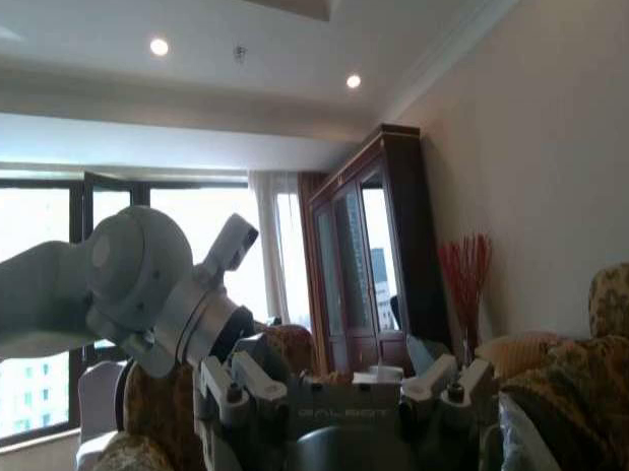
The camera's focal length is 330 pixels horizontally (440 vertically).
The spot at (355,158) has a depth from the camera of 123 in.
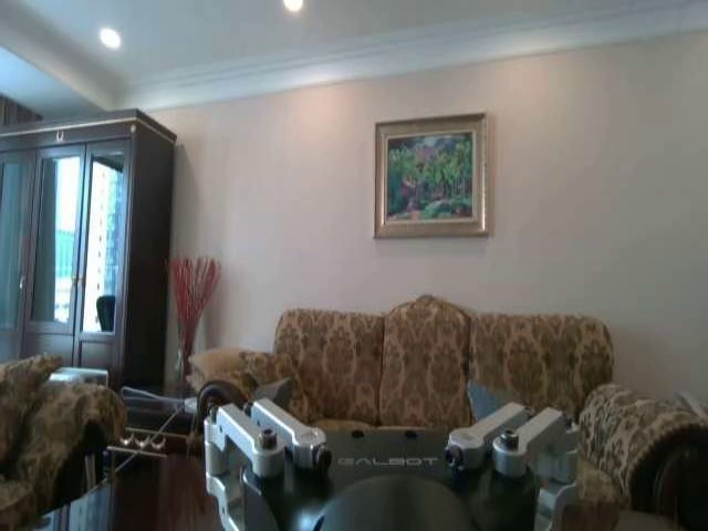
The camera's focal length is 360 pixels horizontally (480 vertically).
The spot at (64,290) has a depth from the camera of 111 in.
